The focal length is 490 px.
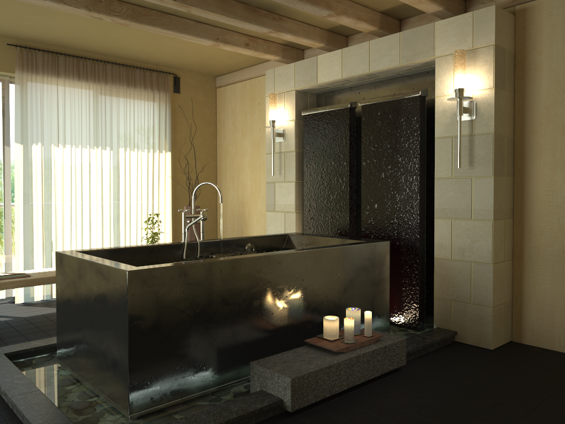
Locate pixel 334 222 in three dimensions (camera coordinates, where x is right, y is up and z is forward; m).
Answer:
(0.49, -0.17, 4.58)

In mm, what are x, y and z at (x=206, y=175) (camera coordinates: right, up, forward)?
(-1002, 383, 6415)

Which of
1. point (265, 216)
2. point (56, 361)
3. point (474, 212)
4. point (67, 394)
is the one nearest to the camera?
point (67, 394)

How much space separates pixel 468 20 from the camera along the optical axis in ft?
11.7

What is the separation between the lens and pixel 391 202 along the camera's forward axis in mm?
4102

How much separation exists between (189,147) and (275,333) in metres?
3.75

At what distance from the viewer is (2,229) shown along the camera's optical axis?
4985mm

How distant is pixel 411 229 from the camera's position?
13.0 ft

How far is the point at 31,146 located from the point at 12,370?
2.76 metres

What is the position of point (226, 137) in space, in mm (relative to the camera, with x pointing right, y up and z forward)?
(-727, 867, 6353)

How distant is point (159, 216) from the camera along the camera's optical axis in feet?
19.4

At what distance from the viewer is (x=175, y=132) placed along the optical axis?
6105 millimetres

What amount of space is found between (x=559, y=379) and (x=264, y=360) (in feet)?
5.89

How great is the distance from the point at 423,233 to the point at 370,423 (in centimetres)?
190

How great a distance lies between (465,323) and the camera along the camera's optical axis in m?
3.62

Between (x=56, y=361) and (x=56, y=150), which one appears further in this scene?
(x=56, y=150)

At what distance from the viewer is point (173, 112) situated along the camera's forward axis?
608 centimetres

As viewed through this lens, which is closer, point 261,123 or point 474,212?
point 474,212

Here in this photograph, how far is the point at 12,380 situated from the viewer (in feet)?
8.98

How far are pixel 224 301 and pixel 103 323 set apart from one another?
0.65m

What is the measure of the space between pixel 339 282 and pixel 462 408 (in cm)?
113

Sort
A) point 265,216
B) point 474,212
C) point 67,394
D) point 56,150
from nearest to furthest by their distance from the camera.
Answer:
point 67,394 → point 474,212 → point 56,150 → point 265,216
